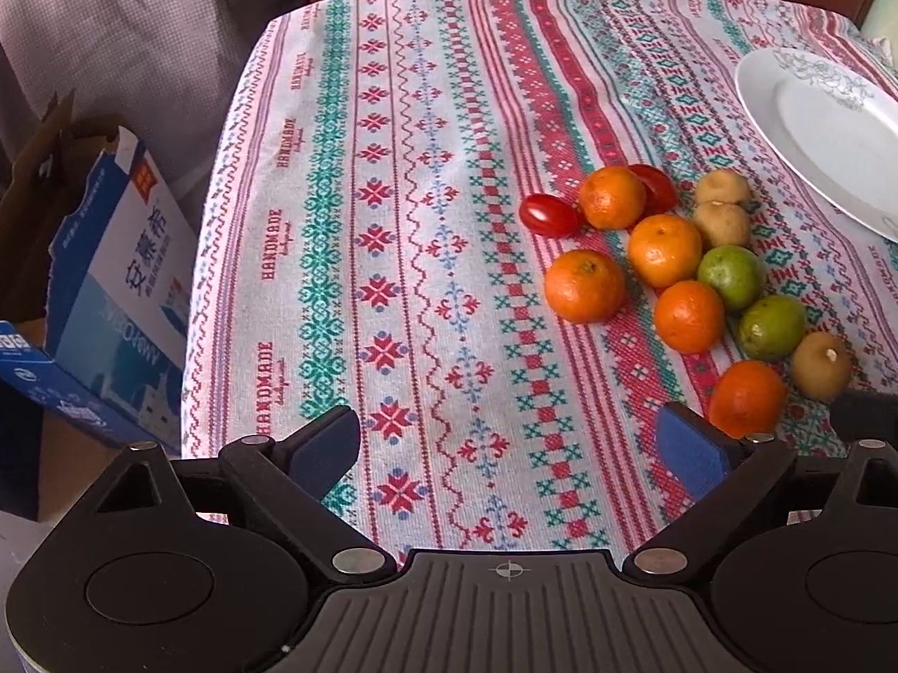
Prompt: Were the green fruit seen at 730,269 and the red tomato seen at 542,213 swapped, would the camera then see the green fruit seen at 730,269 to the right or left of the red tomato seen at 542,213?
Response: left

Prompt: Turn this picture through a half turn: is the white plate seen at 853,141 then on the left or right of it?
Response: left

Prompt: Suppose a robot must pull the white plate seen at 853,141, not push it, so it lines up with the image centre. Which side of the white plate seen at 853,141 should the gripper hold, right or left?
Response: left

